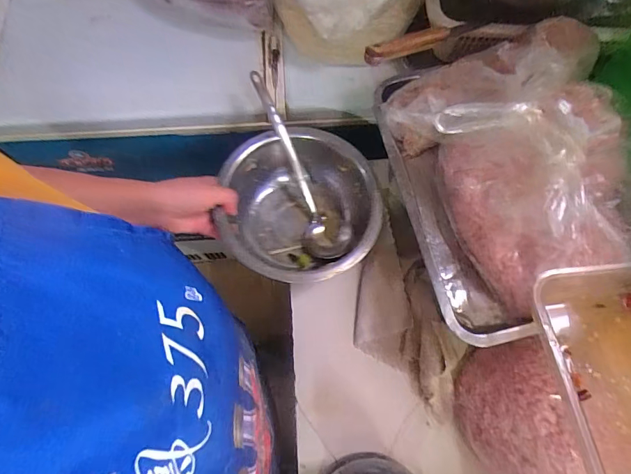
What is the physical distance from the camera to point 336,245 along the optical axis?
59.6cm

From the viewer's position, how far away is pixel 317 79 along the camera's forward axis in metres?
0.682

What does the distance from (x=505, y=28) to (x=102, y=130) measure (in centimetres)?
65.9

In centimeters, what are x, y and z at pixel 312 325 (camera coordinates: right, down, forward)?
(-0.4, 12.5, 59.1)

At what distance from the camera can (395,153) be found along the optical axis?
592 millimetres

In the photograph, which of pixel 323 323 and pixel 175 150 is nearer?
pixel 323 323

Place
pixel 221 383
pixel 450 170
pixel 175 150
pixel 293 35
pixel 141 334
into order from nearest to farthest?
pixel 141 334
pixel 221 383
pixel 450 170
pixel 293 35
pixel 175 150

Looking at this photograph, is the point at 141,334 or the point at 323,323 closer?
the point at 141,334

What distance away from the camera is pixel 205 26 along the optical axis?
2.221 feet

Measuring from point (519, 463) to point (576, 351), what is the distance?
5.61 inches

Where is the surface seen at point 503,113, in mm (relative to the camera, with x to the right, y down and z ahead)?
(196, -128, 431)

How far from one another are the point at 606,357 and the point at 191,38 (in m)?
0.745

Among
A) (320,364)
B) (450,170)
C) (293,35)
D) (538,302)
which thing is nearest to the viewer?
(538,302)

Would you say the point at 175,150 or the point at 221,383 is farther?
the point at 175,150

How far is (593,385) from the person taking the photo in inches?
16.84

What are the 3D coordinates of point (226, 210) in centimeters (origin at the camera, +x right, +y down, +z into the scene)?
(-12.0, -3.5, 55.9)

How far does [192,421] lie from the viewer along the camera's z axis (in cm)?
24.7

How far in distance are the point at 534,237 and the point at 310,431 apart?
0.371 m

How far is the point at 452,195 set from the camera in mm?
519

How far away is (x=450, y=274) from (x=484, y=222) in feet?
0.264

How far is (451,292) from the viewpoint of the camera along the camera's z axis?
519 mm

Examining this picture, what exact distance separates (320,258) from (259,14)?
1.249 ft

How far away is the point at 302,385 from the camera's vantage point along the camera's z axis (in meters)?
0.575
